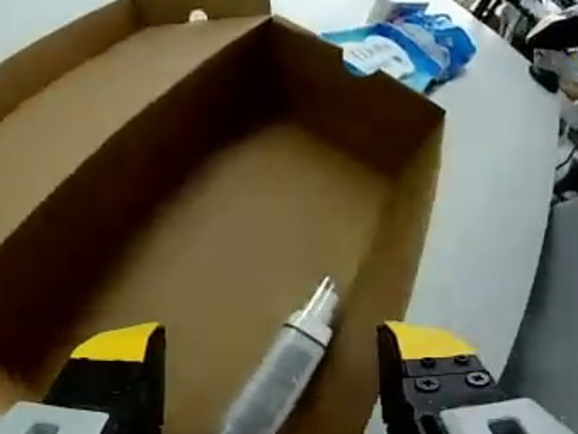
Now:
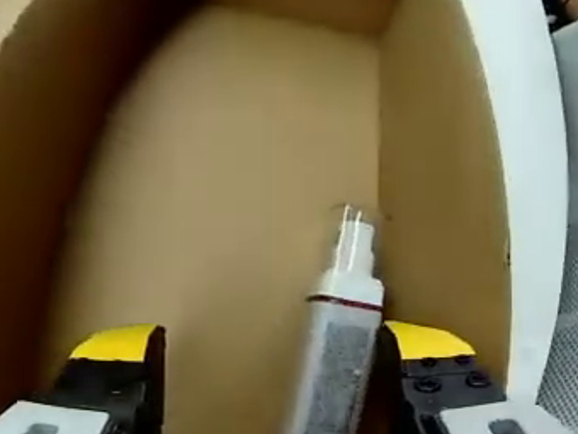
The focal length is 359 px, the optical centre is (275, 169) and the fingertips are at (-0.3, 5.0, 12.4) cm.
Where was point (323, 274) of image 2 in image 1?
[295, 312]
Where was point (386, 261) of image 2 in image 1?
[340, 319]
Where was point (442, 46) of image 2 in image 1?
[418, 196]
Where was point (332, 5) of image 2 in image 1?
[364, 145]
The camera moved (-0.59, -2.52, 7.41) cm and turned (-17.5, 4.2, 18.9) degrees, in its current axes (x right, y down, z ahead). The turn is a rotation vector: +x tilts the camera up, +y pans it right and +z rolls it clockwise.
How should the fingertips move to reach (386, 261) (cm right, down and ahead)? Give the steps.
Match in image 1: (340, 319)
Lens distortion: too large to triangulate
Depth by eye ≈ 15.3 cm
Right of the camera ≈ 5.0 cm
Down from the camera ≈ 4.1 cm
Offset = (right, down, depth) - fingertips = (5.0, 4.1, 15.3) - (-0.3, 5.0, 12.4) = (5.3, -0.9, 2.9) cm
Between the fingers? no
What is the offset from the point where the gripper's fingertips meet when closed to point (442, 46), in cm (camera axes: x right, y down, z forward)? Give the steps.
Match in image 1: (418, 196)
Lens distortion: too large to triangulate
Depth by eye ≈ 13.3 cm
Right of the camera ≈ 7.0 cm
Down from the camera ≈ -5.2 cm
Offset = (right, down, depth) - fingertips = (7.0, -5.2, 13.3) - (-0.3, 5.0, 12.4) = (7.3, -10.2, 0.9) cm
Between the fingers? no
